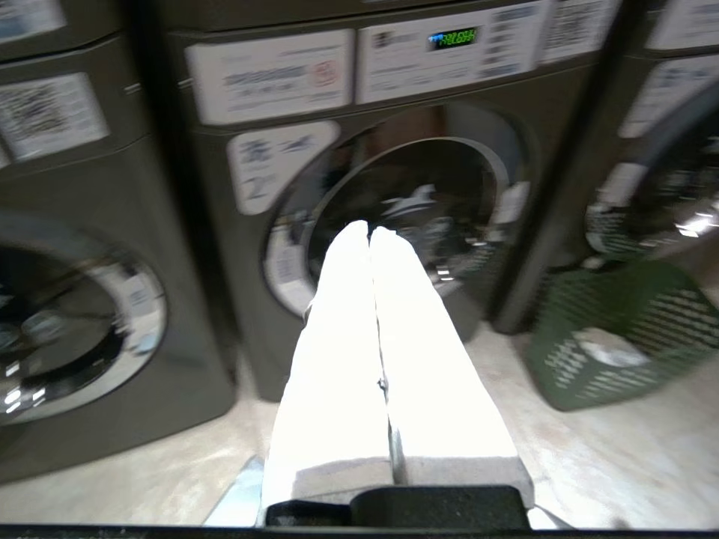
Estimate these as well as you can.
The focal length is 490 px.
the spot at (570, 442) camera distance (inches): 51.0
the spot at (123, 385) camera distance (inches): 38.5
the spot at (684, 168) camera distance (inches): 42.3
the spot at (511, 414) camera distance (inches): 52.2
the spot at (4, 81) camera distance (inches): 19.5
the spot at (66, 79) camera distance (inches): 20.6
